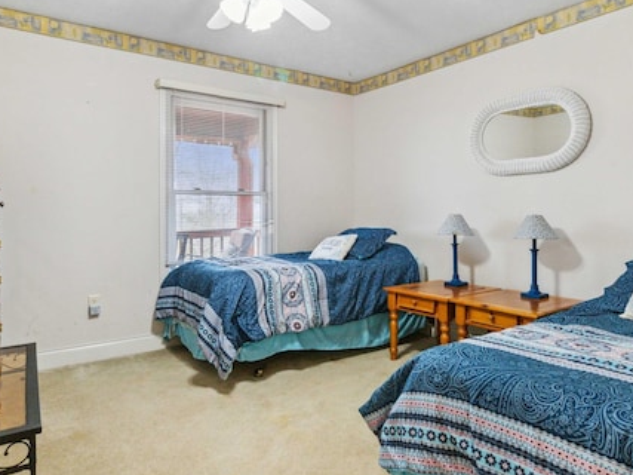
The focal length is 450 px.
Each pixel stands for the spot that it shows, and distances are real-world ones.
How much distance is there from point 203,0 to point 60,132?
139cm

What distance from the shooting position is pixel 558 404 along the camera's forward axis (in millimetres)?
1215

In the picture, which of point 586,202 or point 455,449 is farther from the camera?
point 586,202

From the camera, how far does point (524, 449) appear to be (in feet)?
4.00

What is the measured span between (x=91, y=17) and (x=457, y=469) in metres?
3.48

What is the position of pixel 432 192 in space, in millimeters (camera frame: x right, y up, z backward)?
(1012, 396, -3974)

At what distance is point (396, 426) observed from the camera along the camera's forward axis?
155 cm

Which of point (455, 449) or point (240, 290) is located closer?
point (455, 449)

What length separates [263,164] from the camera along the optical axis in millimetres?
4210

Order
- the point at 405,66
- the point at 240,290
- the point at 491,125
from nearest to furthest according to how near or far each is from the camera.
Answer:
the point at 240,290, the point at 491,125, the point at 405,66

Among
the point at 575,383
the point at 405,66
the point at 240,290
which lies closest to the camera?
the point at 575,383

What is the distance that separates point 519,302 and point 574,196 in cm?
84

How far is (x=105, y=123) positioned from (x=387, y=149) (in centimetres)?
249

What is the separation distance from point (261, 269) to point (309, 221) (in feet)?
4.80

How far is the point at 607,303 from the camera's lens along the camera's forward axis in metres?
2.30

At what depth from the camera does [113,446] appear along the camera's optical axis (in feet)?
7.06

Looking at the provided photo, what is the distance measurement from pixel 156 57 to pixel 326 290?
89.8 inches

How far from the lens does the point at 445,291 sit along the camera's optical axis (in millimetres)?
3213

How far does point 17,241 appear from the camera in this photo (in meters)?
3.07

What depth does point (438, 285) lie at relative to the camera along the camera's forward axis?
11.5 ft

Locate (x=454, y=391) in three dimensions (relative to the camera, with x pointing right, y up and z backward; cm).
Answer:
(43, -48, -142)

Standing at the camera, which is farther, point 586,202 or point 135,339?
point 135,339

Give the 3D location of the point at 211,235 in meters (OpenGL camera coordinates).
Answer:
(-0.92, 0.02, -3.94)
